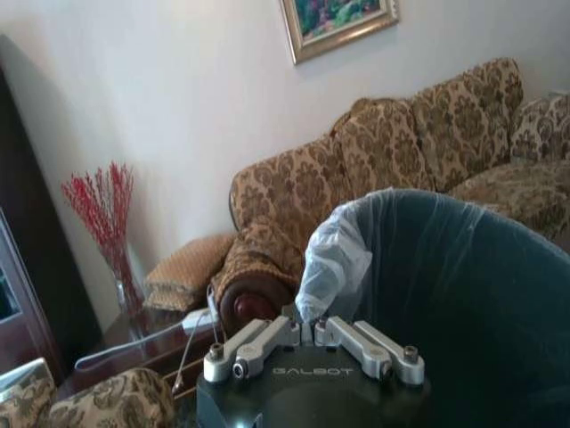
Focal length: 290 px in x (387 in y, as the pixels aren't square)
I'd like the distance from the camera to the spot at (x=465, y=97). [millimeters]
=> 1891 mm
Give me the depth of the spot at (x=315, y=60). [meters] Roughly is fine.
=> 2.07 m
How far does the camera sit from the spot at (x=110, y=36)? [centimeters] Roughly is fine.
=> 186 cm
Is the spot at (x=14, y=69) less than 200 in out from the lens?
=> yes
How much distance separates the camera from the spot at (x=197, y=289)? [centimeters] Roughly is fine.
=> 152 cm
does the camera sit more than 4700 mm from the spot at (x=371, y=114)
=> no
